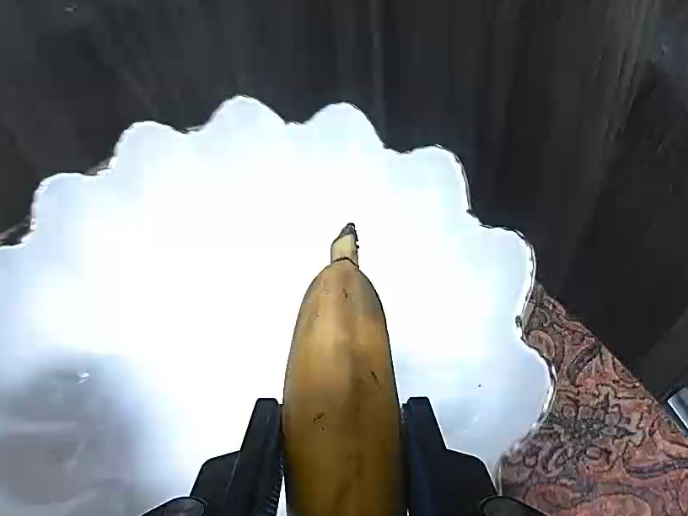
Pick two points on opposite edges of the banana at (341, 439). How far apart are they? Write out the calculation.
True size ≈ 2.4 cm
Opposite edges: (284, 443), (399, 435)
Size in the image = √((399 − 284)² + (443 − 435)²) = 115 px
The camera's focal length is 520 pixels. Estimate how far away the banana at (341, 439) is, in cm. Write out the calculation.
Depth = focal length × true size / size in the image = 520 × 2.4 / 115 = 10.9 cm
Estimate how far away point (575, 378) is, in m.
0.249
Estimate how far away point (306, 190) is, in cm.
28.7
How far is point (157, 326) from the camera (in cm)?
27.6
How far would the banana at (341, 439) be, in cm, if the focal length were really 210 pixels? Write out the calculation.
Depth = focal length × true size / size in the image = 210 × 2.4 / 115 = 4.4 cm
